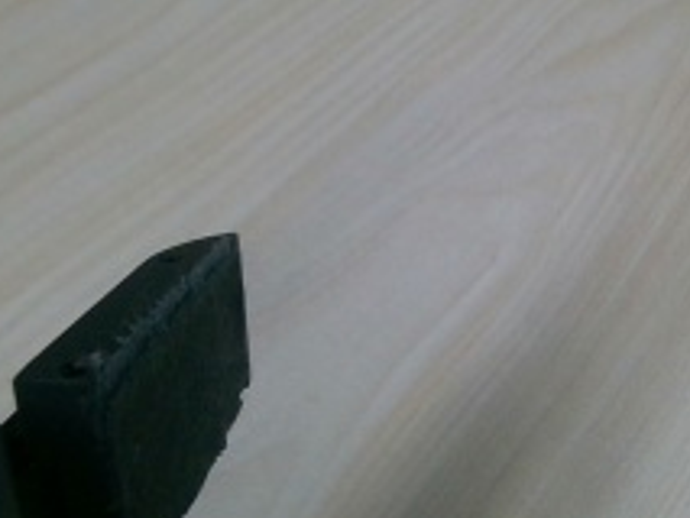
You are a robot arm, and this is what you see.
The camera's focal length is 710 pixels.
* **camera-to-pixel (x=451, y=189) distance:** 0.199 m
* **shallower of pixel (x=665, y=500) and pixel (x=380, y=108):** Pixel (x=665, y=500)
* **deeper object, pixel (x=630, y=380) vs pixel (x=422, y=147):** Pixel (x=422, y=147)
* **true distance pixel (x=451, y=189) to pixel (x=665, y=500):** 0.098 m
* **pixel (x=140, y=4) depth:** 0.241 m
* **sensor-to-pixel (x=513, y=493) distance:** 0.161 m
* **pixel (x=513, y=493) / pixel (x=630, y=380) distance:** 0.041 m
